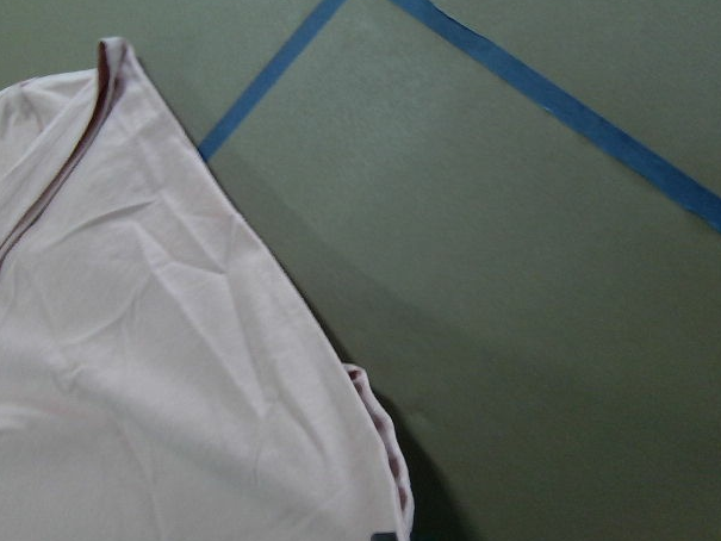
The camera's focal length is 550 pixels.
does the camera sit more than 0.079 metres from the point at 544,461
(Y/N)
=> Y.
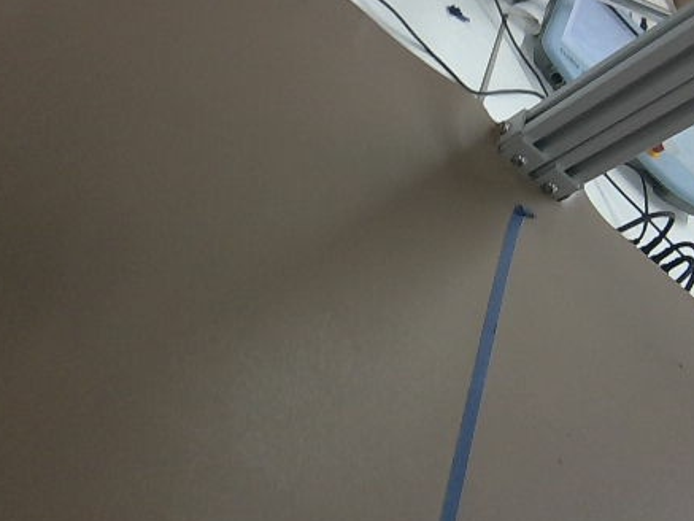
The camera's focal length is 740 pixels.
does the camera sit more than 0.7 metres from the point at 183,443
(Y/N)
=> N.
